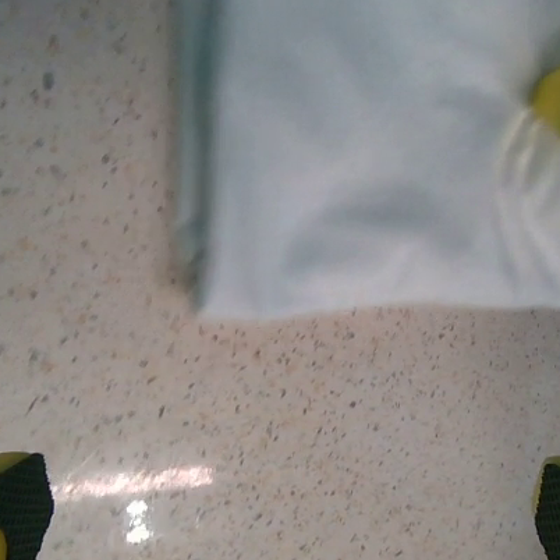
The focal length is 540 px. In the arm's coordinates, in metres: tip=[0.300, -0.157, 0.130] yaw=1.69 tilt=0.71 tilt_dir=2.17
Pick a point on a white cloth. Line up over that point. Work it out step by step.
White cloth: at (371, 162)
Going straight down, the gripper lands at: (79, 335)
Error right in the image: about 0.118 m
Error up in the image: about 0.061 m
Image right, in the arm's axes = (cos(yaw), sin(yaw)) = (cos(1.69), sin(1.69)) = (-0.119, 0.993)
Image up, in the arm's axes = (-sin(yaw), cos(yaw)) = (-0.993, -0.119)
Move = error right * image right + error up * image up = 0.118 * (-0.119, 0.993) + 0.061 * (-0.993, -0.119) = (-0.075, 0.110) m
Target = tip + move = (0.300, -0.157) + (-0.075, 0.110) = (0.225, -0.047) m
Length of the move = sqrt((-0.075)^2 + 0.110^2) = 0.133 m
Already lined up (within 0.02 m)? 0.133 >= 0.02, so no
